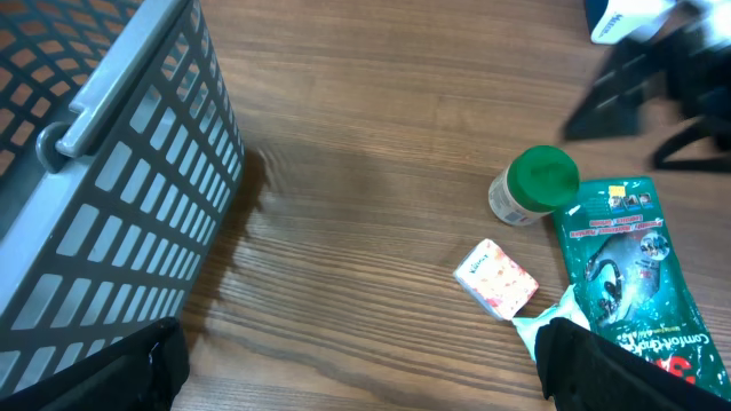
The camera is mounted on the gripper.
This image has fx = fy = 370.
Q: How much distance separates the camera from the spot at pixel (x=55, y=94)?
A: 430 mm, roughly.
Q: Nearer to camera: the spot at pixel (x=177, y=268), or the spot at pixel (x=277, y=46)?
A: Looks like the spot at pixel (x=177, y=268).
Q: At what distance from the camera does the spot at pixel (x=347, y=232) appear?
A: The spot at pixel (x=347, y=232) sits about 432 mm away.
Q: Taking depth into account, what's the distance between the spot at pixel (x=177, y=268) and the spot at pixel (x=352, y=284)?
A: They're about 179 mm apart.
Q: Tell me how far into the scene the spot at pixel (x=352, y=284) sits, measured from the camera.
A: The spot at pixel (x=352, y=284) sits about 415 mm away.
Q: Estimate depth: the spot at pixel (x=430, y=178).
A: I'd say 456 mm.
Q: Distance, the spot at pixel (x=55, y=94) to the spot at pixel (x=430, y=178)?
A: I'd say 453 mm.
